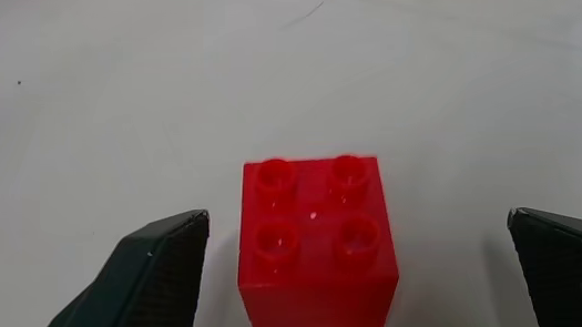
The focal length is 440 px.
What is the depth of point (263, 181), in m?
0.092
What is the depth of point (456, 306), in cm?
10.5
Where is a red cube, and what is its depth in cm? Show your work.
Position in the image: (317, 247)
Edge pixels: (239, 255), (394, 247)
Apparent size = sqrt((394 - 239)**2 + (255 - 247)**2) = 155 px
True size ~ 3.0 cm
Depth = focal length * true size / apparent size = 440 * 3.0 / 155 = 8.5 cm
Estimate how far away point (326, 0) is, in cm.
19.6
